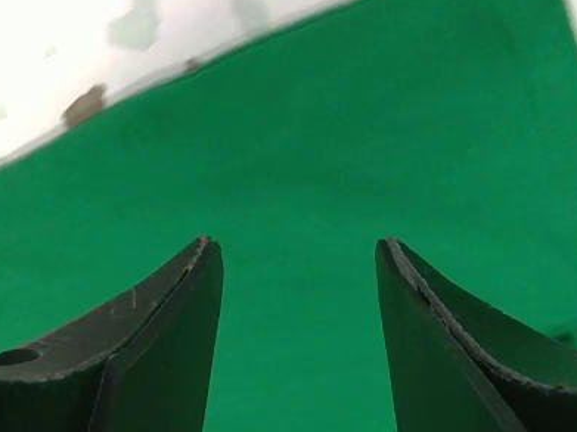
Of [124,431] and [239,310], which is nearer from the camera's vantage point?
[124,431]

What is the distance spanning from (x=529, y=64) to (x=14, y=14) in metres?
0.164

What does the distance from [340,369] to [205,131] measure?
0.117 m

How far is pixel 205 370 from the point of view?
0.129 meters

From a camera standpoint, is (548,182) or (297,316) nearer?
(548,182)

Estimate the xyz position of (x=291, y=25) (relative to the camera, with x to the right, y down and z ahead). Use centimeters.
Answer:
(0.1, -6.0, 17.9)

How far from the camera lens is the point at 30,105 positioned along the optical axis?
19.3 centimetres

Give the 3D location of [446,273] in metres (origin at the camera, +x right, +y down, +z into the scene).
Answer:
(0.061, 0.022, 0.223)

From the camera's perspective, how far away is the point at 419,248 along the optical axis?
0.218 meters

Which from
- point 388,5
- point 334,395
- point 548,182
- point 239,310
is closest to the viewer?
point 388,5

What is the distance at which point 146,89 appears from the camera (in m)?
0.190

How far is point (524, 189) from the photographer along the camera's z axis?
0.668 feet

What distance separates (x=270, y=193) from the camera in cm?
20.8

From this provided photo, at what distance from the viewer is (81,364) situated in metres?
0.070

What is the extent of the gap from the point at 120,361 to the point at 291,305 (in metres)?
0.161

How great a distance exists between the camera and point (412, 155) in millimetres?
200

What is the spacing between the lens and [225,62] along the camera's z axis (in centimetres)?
18.5

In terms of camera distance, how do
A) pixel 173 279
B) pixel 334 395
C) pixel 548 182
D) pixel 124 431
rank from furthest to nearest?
pixel 334 395, pixel 548 182, pixel 173 279, pixel 124 431

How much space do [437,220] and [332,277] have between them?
46 mm

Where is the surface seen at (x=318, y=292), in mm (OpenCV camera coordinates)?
(12, 30, 229)

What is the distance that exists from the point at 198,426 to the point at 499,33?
0.143m

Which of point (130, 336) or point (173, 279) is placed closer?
point (130, 336)

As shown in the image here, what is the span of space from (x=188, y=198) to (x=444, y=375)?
142mm
